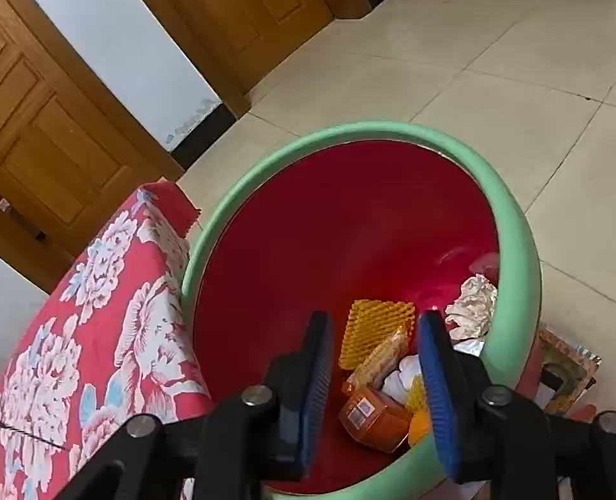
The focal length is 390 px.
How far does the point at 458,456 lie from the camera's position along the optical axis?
6.6 centimetres

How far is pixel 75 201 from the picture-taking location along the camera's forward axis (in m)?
1.87

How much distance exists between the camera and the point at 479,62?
1.10 metres

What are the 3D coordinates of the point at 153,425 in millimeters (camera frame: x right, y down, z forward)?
(-35, 38, 74)

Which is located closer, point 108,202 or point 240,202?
point 240,202

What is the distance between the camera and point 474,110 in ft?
3.24

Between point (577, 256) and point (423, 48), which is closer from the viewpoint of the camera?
point (577, 256)

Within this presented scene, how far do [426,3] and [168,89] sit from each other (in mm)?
1308

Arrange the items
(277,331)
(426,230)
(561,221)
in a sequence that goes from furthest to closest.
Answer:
(561,221), (277,331), (426,230)

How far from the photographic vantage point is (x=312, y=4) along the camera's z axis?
1.96 m

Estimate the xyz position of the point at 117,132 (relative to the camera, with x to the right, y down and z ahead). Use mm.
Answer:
(-977, -561, 1747)

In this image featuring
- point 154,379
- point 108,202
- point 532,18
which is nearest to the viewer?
point 154,379

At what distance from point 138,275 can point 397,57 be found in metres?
1.43

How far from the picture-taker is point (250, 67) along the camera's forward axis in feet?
6.44

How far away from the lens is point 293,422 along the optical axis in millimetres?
78

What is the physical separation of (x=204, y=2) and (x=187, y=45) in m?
0.34

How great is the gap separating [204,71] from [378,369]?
1.69 m

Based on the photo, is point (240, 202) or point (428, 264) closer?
point (240, 202)

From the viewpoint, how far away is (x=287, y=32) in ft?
6.47

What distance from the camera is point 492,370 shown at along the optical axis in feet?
0.41

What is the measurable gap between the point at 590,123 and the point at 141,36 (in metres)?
1.72

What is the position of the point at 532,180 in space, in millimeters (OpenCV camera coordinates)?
(494, -151, 759)

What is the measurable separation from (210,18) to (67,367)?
193.3 cm
